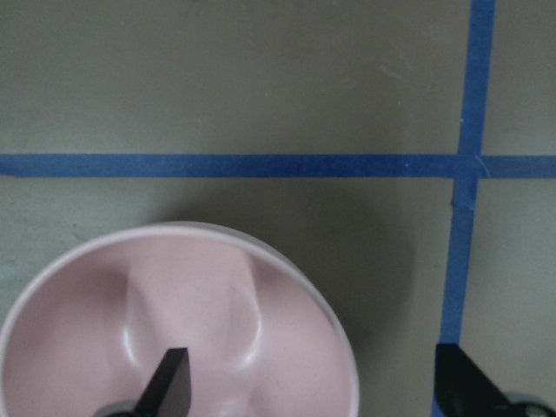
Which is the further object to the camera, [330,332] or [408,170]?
[408,170]

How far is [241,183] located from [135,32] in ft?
0.24

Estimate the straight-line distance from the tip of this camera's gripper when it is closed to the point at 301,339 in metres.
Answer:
0.008

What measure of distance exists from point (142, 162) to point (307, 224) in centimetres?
7.5

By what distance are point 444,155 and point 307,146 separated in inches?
2.28

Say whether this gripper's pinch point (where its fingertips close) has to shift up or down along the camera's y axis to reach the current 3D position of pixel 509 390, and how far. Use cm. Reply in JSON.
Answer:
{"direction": "down", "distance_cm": 3.1}

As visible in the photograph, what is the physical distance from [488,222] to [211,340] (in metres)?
0.14

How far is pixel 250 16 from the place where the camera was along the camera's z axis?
0.520 ft

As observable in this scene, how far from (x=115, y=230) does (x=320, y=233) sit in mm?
90

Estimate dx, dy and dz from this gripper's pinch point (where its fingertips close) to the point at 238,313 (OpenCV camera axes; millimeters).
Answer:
(-31, -11, 22)

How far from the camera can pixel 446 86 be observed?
0.540ft

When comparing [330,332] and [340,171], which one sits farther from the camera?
[340,171]

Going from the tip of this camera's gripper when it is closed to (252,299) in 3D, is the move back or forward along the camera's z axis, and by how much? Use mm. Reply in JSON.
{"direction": "forward", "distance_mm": 20}

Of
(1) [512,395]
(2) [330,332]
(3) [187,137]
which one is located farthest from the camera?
(1) [512,395]

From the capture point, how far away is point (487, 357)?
19.2 centimetres

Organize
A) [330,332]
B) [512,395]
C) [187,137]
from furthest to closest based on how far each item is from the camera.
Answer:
[512,395], [187,137], [330,332]

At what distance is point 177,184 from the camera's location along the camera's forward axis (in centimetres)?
17.3

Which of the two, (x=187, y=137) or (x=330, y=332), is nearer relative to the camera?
(x=330, y=332)

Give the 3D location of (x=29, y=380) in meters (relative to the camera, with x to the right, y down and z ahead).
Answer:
(-0.088, 0.060, 0.141)

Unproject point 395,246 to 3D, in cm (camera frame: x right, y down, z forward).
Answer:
(5.2, 1.6, 18.0)

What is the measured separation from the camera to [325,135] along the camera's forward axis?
16.9cm

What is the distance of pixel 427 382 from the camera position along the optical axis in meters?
0.20

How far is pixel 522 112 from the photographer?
167 mm

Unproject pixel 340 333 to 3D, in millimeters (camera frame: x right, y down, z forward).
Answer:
(21, 43, 141)

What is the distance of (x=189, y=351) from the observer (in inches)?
7.35

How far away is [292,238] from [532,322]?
4.72 inches

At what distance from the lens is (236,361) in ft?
0.61
